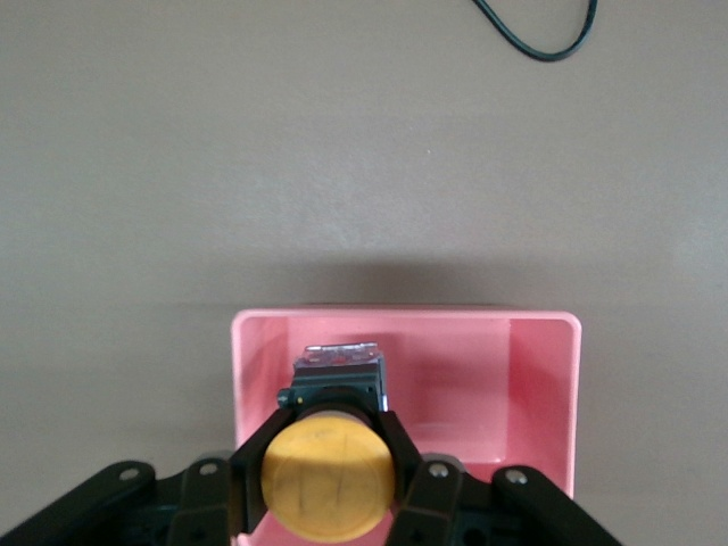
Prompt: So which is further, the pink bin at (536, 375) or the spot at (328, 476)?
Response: The pink bin

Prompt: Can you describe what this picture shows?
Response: A black gripper with a round yellow part in view is over a pink bin that has a dark object with a clear top in or above it, on a plain grey surface with a dark cable at the top.

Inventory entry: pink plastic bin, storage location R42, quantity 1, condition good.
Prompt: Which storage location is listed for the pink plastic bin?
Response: R42

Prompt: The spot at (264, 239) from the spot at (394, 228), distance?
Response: Around 74 millimeters

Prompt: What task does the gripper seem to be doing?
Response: Putting an object into a container

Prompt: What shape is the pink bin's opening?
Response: Rectangular with rounded corners

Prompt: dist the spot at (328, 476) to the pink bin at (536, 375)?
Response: Around 136 millimeters

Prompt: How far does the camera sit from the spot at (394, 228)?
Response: Around 249 millimeters

